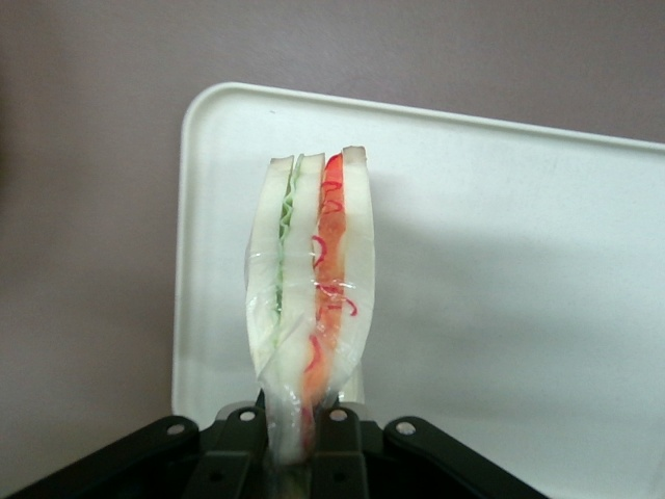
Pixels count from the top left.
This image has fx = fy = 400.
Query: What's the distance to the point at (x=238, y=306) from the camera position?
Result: 0.292 m
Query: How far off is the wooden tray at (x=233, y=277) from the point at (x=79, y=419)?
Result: There isn't a wooden tray in this view.
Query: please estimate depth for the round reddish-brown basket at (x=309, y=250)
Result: This photo doesn't show any round reddish-brown basket.
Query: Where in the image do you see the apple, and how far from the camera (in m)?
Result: There isn't an apple in this view.
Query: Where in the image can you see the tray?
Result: (x=520, y=260)
